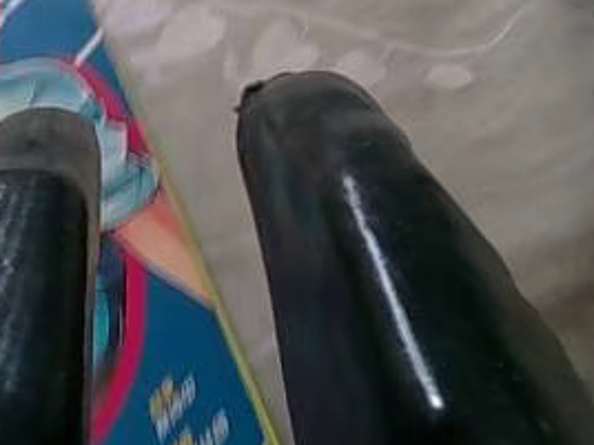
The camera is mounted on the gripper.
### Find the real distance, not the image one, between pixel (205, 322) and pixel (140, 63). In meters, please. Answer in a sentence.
Measured in 3D, the distance from pixel (205, 322) to pixel (140, 63) is 0.073 m.

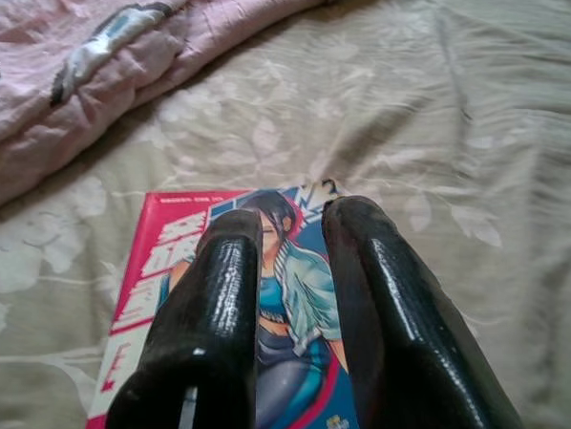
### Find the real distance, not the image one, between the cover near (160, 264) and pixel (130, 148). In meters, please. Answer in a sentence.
Measured in 3D, the distance from the cover near (160, 264) to pixel (130, 148) is 0.119 m.

